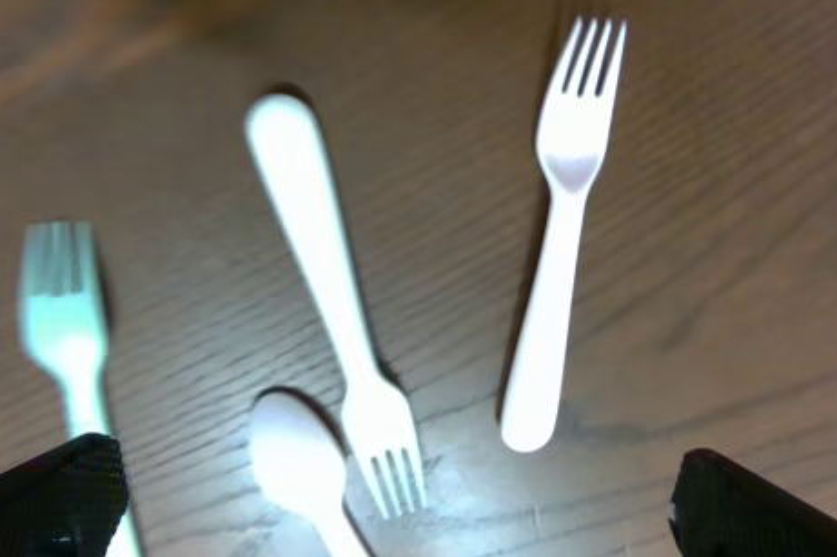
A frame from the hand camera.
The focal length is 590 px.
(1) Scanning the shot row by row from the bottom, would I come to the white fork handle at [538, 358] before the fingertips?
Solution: No.
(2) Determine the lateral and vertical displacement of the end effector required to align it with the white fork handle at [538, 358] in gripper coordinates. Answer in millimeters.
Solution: It's 55 mm right and 53 mm down in the gripper's frame.
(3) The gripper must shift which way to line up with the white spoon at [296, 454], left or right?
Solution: Left, that's it.
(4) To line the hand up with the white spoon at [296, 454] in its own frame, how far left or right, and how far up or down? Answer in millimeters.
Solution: To center the white spoon at [296, 454] on the tool axis, the gripper moves 39 mm left and 89 mm down.
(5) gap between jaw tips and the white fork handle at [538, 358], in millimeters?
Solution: I'd put it at 144 mm.
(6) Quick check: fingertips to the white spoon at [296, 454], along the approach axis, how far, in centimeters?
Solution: Approx. 10.8 cm.
